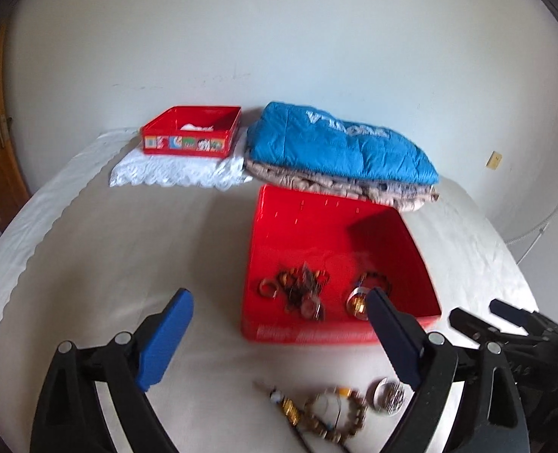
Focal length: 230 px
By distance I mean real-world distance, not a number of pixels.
Can you measure pixel (361,377) to pixel (395,296)? A rough figure will do. -> 15 centimeters
In this picture, how far from the camera is pixel (292,49)? A rough figure will do. -> 53 centimeters
I'd like the distance from the camera to pixel (361,377). A rough figure will do. -> 22 centimeters
Estimate how far pixel (292,49) lies from pixel (240,336) in the physical scene. A rough figure will do. -> 70 centimeters
What's the camera depth reading for pixel (240,336)? A rough figure will do. -> 25 centimeters
Need the farther of pixel (342,224) and pixel (387,85) from the camera. -> pixel (387,85)
From where this photo was taken, how far away is pixel (395,296)? A rough figure will do. -> 32 centimeters
